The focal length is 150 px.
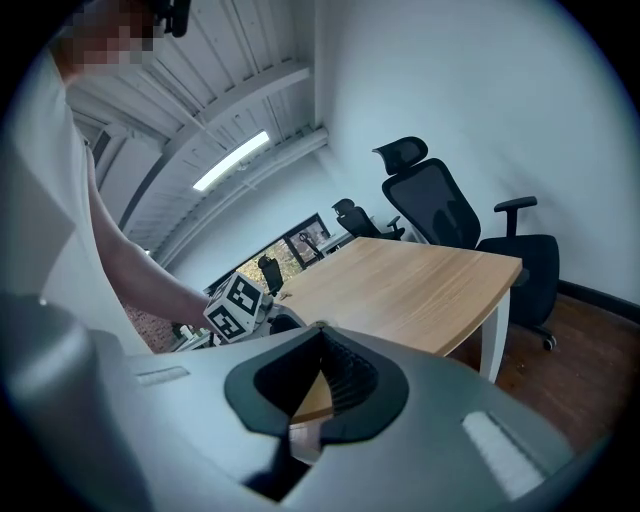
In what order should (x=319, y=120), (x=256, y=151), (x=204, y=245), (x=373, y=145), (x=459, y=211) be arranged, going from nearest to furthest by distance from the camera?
1. (x=459, y=211)
2. (x=373, y=145)
3. (x=319, y=120)
4. (x=256, y=151)
5. (x=204, y=245)

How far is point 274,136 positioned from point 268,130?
260mm

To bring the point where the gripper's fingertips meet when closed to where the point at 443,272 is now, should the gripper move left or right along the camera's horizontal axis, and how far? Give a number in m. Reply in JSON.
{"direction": "right", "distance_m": 0.300}

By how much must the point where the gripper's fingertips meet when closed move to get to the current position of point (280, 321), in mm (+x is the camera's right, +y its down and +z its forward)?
(-79, 83, 183)

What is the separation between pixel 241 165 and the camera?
2016mm

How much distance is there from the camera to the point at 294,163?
3.041 meters

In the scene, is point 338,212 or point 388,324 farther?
point 338,212

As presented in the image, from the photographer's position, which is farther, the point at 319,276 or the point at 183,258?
the point at 183,258

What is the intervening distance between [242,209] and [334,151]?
2386mm

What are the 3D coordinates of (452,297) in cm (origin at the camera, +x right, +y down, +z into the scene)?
(24.9, 8.1, 23.1)

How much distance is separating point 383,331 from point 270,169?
301.2cm

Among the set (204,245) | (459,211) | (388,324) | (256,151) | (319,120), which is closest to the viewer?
(388,324)

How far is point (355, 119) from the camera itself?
4.614ft

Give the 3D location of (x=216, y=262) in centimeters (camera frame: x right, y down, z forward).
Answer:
(-274.3, 18.6, 345.4)

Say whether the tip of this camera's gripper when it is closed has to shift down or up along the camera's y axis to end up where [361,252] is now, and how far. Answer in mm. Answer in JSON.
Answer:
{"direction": "up", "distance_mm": 70}

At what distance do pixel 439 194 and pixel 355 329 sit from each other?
0.771m

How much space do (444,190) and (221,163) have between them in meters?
2.290

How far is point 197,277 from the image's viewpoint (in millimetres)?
3490

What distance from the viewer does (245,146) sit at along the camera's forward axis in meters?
1.532

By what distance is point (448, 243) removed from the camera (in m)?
0.588

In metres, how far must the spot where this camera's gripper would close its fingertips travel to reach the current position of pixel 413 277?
0.366

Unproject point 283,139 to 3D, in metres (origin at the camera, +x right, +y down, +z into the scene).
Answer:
(-0.817, -2.446, 2.678)

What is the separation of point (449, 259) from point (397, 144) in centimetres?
65.6

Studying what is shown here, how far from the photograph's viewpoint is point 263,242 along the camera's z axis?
3435mm

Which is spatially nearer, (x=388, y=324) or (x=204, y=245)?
(x=388, y=324)

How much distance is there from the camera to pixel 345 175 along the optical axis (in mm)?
2738

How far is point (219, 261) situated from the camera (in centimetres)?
345.6
